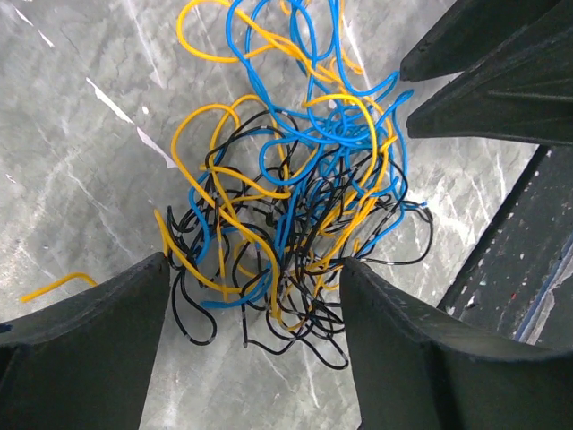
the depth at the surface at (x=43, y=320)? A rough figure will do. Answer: Estimated at 3 inches.
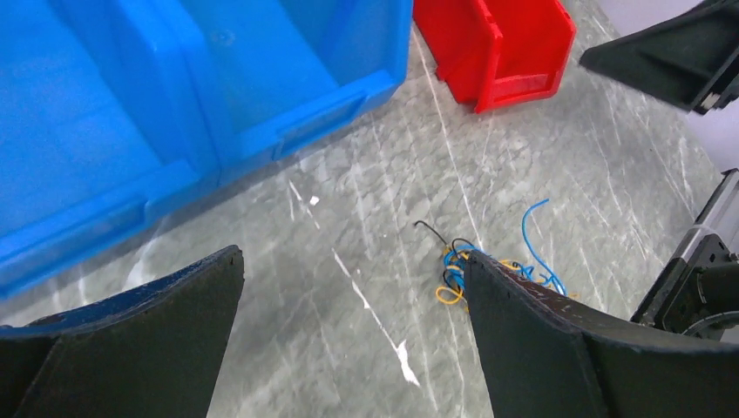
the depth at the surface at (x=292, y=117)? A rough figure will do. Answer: Estimated at 9 inches.
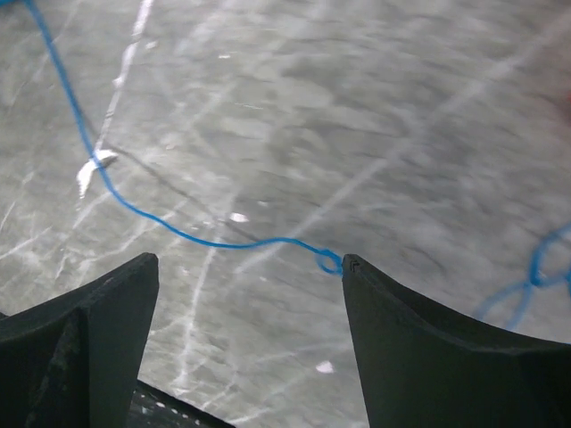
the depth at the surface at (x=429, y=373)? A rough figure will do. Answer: Estimated at 3 inches.
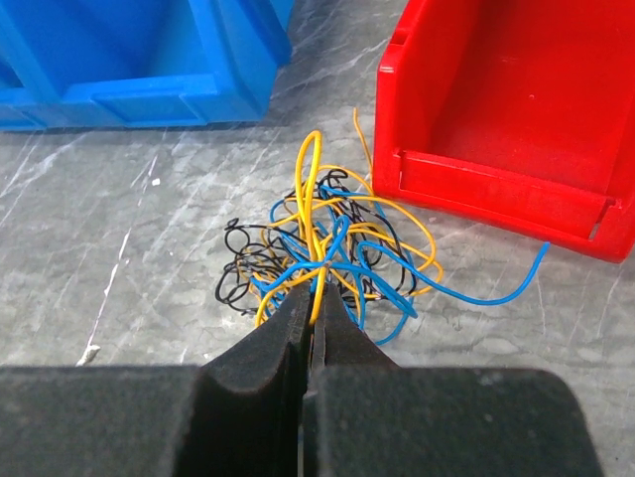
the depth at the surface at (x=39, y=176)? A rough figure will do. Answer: Estimated at 14 inches.
